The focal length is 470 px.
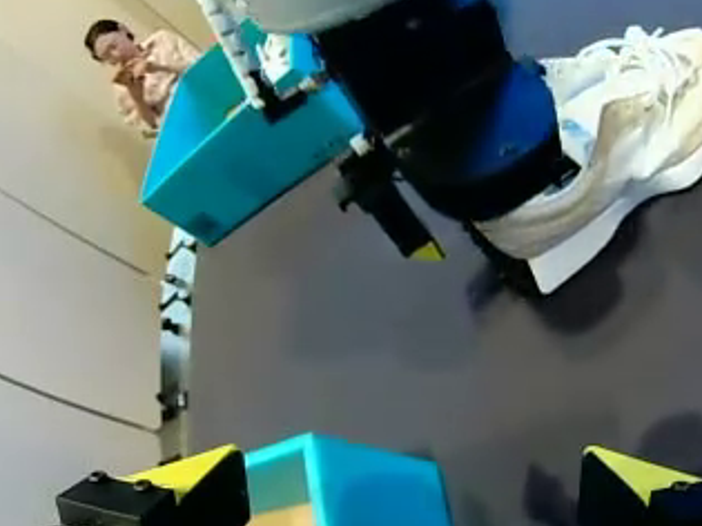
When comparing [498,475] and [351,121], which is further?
[351,121]

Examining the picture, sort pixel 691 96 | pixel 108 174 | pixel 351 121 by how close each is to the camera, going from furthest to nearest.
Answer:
pixel 108 174 > pixel 351 121 > pixel 691 96

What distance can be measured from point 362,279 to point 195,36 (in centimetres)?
276.1

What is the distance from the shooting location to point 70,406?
1.49m

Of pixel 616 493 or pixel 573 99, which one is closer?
pixel 616 493

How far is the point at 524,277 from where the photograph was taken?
1.166 feet

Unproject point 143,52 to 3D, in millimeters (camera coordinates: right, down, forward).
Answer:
(-965, -945, 1844)

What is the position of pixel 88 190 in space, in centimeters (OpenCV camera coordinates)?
(-133.2, -36.5, 209.1)

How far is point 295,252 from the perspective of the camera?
0.58 m

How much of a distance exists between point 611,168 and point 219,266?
21.53 inches

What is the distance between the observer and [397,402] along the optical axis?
1.287ft

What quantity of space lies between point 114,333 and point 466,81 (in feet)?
6.76

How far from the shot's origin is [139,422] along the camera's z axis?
1.75 meters

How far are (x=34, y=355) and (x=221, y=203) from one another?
136.8 cm

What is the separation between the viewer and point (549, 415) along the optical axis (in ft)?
1.00

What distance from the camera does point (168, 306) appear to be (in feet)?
7.34

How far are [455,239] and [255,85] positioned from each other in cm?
28.2

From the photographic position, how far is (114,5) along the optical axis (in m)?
2.46

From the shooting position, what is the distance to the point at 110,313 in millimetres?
1913

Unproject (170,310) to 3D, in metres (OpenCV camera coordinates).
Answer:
(-0.911, 0.232, 2.240)

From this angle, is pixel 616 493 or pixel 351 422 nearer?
pixel 616 493

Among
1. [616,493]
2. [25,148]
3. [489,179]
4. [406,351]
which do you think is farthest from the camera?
[25,148]

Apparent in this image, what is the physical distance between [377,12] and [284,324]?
41.4 centimetres
